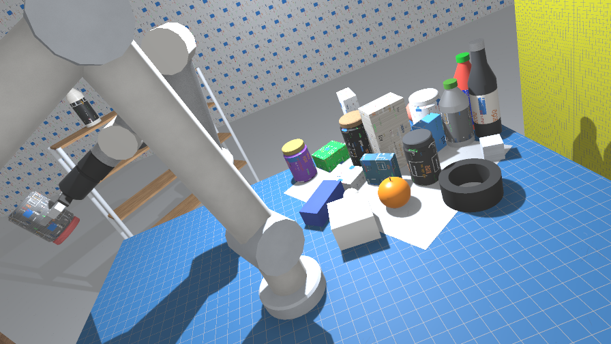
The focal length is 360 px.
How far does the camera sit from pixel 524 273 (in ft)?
1.800

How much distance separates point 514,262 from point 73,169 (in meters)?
0.892

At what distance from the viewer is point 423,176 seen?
0.786 meters

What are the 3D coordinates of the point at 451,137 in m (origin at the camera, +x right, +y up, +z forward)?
(0.357, 0.084, 0.873)

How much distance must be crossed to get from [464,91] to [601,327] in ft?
1.883

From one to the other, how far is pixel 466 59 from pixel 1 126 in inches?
34.10

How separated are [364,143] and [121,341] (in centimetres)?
70.9

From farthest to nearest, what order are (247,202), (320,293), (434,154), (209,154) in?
1. (434,154)
2. (320,293)
3. (247,202)
4. (209,154)

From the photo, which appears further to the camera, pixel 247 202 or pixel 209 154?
pixel 247 202

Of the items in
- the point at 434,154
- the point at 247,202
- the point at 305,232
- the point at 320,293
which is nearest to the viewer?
the point at 247,202

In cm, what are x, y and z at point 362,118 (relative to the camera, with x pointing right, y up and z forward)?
(13.9, 13.0, 86.8)

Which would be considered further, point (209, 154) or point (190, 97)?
point (190, 97)

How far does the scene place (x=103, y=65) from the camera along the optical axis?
0.398 m

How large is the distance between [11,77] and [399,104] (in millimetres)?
695

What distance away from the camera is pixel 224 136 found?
6.965ft

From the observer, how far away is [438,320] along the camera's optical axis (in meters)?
0.538

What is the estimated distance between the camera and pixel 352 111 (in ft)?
3.066

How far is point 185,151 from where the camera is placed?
1.546 feet

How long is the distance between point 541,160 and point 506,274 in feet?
1.007

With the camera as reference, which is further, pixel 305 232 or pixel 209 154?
pixel 305 232

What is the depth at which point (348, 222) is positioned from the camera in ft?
2.305

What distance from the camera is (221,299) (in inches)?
29.50

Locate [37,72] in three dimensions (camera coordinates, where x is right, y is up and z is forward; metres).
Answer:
(-0.270, 0.101, 0.360)
